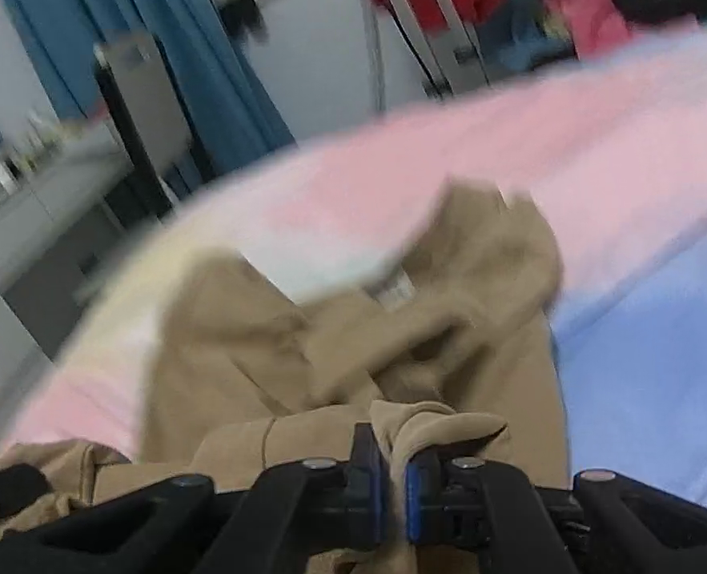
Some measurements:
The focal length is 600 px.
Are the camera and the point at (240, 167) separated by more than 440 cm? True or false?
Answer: False.
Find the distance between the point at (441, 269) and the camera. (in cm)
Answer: It's about 34.4 cm away.
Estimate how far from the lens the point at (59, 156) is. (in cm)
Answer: That's 149.5 cm.
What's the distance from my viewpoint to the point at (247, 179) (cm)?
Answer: Somewhere near 67.9 cm.
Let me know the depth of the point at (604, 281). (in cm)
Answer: About 31.7 cm from the camera.
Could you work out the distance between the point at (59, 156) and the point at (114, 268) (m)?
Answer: Estimated: 0.374 m.
